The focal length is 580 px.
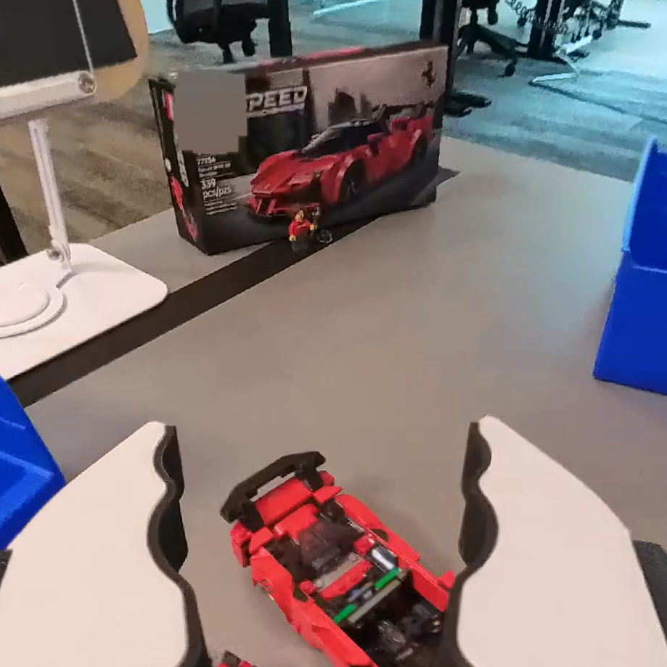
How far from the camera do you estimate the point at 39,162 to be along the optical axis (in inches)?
19.84

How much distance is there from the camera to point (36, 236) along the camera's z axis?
2252 millimetres

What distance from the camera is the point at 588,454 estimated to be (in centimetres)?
36.6

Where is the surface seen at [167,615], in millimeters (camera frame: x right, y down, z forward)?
(-22, 38, 71)

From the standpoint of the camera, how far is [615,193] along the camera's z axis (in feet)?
2.343

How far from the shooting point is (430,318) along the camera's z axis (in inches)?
19.68

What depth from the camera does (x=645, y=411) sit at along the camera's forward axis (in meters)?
0.400

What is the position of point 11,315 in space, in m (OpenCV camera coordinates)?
(-0.265, -0.008, 0.492)

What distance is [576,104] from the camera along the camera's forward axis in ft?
11.153

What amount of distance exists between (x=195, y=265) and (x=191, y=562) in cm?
34.4

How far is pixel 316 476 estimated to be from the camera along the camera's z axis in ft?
0.988

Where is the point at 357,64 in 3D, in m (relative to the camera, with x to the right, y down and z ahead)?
(0.020, -0.224, 0.586)

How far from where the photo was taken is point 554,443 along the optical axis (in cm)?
37.5
